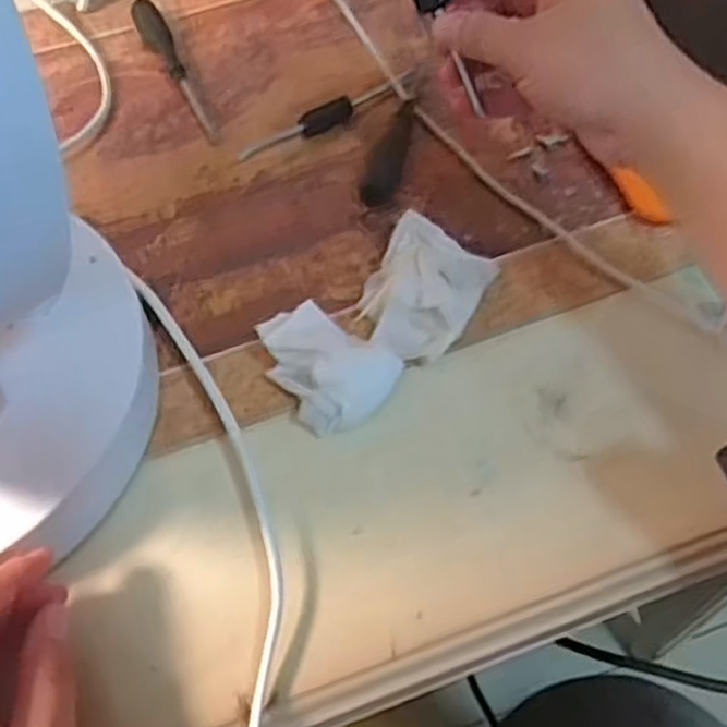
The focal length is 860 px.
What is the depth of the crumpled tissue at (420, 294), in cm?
41.7
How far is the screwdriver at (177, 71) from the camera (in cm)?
50.9
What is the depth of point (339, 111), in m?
0.48
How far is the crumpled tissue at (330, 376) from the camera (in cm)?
39.1
